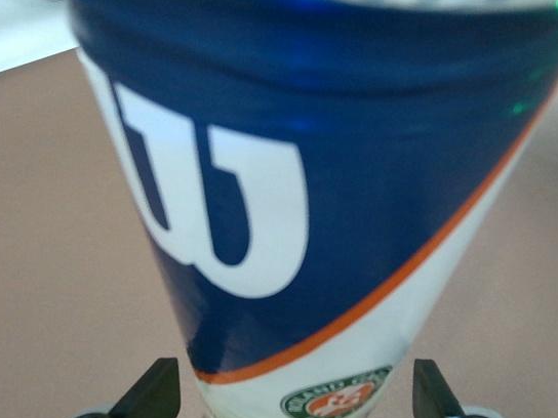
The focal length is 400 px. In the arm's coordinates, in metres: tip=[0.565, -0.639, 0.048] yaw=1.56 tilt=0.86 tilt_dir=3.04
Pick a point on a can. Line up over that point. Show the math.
Can: at (297, 217)
Going straight down, the gripper lands at: (296, 382)
Gap right in the image ≈ -0.005 m
Gap up in the image ≈ -0.012 m (measured parallel to the ground, though from here the point appears above the landing spot)
Image right, in the arm's axes = (cos(yaw), sin(yaw)) = (cos(1.56), sin(1.56)) = (0.011, 1.000)
Image up, in the arm's axes = (-sin(yaw), cos(yaw)) = (-1.000, 0.011)
Move = gap right × image right + gap up × image up = -0.005 × (0.011, 1.000) + (-0.012) × (-1.000, 0.011) = (0.012, -0.005) m
Target = tip + move = (0.565, -0.639) + (0.012, -0.005) = (0.577, -0.644) m
Distance to move = √(0.012² + (-0.005)²) = 0.013 m
Lined up before moving (within 0.02 m)? 0.013 < 0.02, so yes
